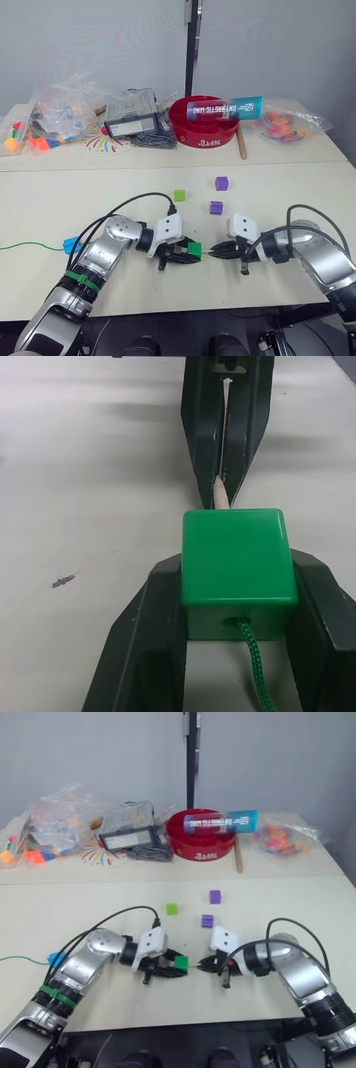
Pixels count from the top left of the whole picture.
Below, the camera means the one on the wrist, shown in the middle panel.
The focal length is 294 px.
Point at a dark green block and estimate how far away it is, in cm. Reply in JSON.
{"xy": [238, 567], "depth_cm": 7.3}
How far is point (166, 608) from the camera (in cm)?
6.6
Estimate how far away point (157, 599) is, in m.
0.069
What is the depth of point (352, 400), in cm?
18.0
